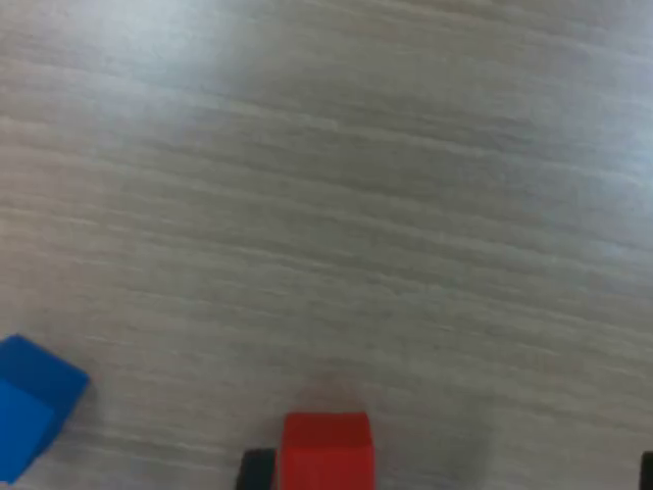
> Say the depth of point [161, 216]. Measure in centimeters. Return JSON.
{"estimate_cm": 18.3}
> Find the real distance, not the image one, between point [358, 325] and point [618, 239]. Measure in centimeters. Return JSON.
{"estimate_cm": 8.1}
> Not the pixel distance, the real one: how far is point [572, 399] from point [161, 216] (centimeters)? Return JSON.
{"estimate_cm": 13.5}
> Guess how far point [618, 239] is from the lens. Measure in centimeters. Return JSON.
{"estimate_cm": 18.6}
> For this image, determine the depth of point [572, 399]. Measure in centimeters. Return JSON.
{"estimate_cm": 19.1}
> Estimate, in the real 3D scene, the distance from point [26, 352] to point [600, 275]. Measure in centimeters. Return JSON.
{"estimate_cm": 16.8}
